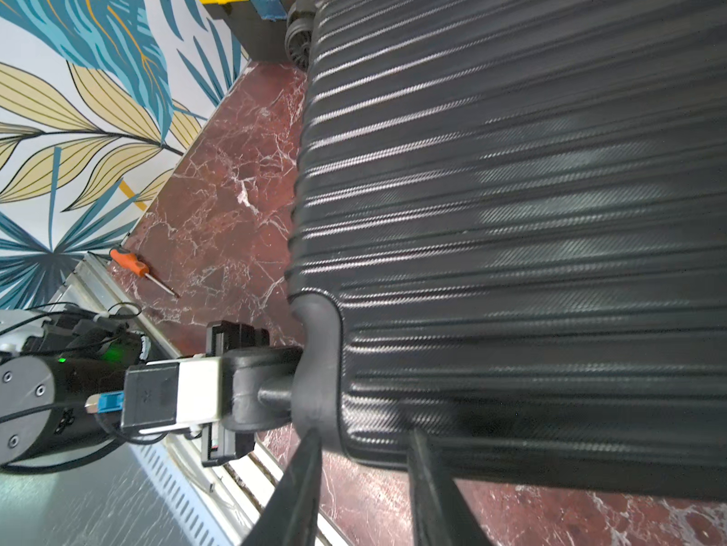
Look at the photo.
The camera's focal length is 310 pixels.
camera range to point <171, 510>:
39.0 centimeters
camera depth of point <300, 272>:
15.3 centimeters
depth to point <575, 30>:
13.3 centimeters
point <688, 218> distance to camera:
10.1 centimeters
